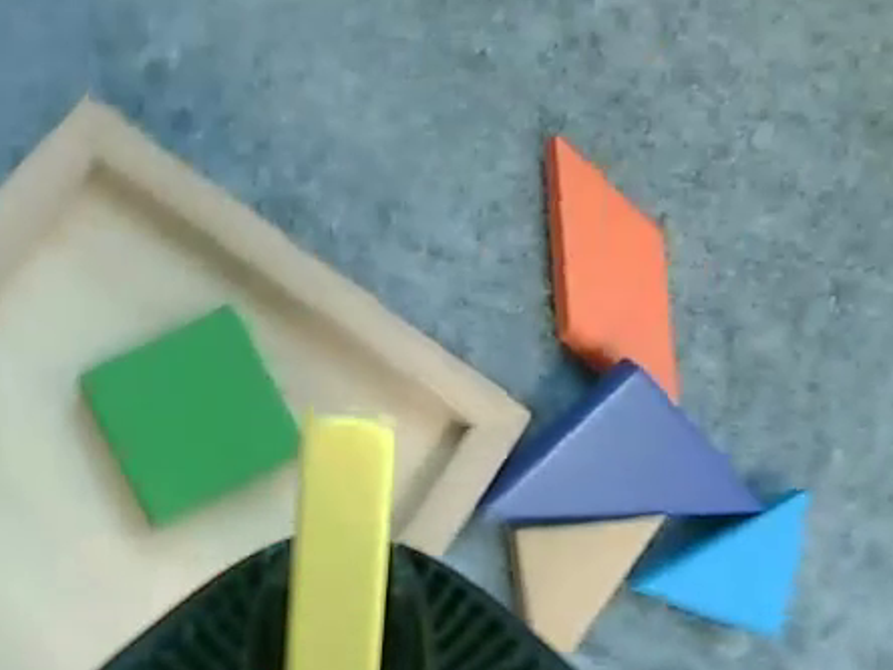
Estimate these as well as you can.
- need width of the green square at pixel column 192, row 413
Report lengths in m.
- About 0.035 metres
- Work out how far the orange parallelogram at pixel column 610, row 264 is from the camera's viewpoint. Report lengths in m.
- About 0.208 metres
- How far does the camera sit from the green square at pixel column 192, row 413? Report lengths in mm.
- About 183 millimetres
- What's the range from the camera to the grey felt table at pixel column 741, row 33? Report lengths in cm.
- About 24.1 centimetres
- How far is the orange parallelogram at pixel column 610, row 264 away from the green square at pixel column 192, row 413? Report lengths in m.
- About 0.100 metres
